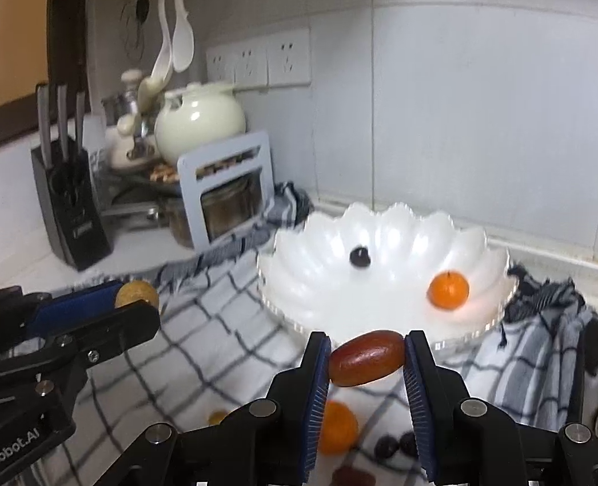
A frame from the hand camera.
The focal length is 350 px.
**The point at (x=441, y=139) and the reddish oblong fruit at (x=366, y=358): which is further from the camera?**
The point at (x=441, y=139).

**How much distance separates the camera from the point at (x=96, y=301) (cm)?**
~14.8 centimeters.

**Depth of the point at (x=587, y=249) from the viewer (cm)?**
~35.0 centimeters.

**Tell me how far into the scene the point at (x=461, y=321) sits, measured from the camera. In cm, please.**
~34.1 centimeters.

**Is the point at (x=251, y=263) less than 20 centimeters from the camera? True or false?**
False.

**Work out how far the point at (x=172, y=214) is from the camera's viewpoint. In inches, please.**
~23.0 inches.

